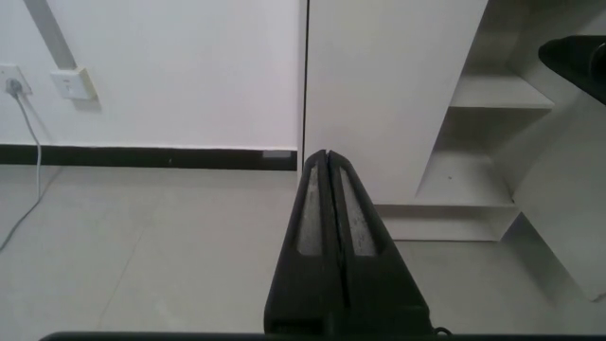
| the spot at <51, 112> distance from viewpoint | 710 millimetres |
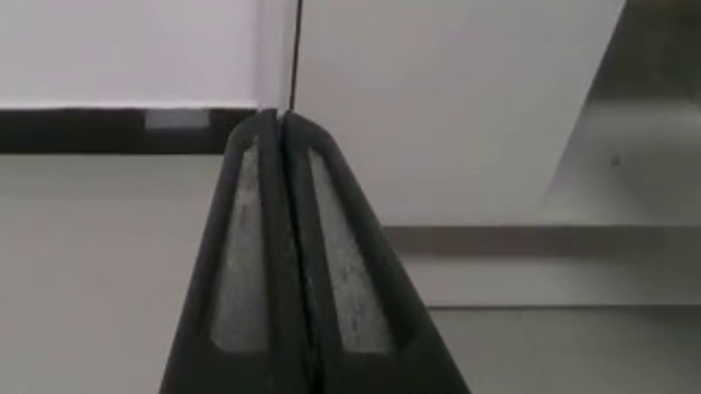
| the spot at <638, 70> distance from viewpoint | 768 millimetres |
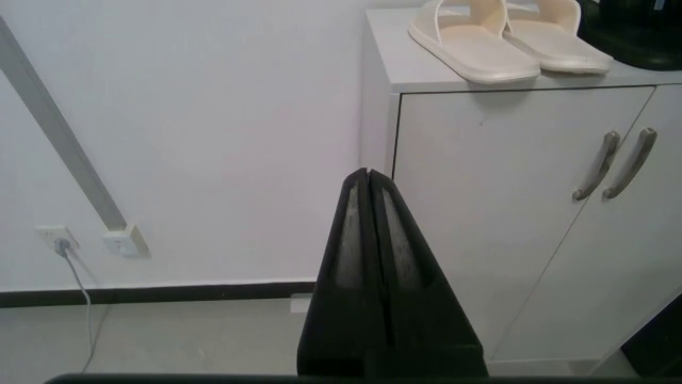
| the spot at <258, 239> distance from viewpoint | 738 millimetres |
